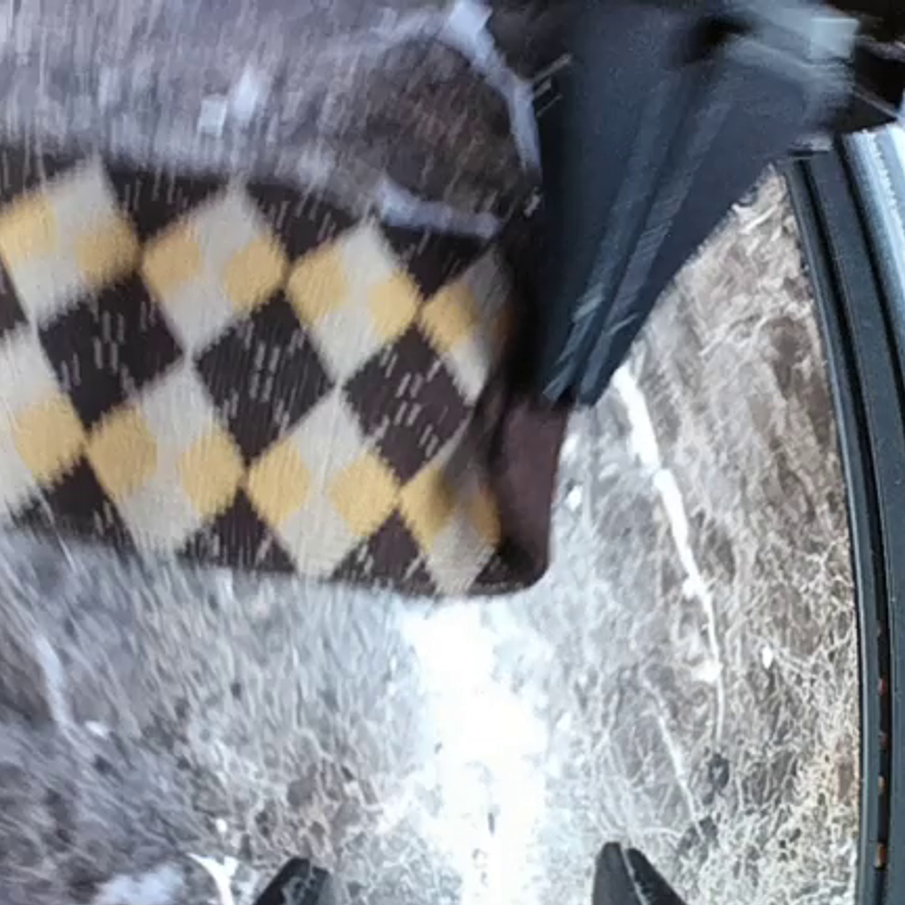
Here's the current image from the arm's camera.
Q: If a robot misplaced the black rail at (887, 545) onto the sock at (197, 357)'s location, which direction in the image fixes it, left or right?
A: right
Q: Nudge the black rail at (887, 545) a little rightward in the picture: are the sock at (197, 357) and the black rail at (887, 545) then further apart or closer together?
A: further apart
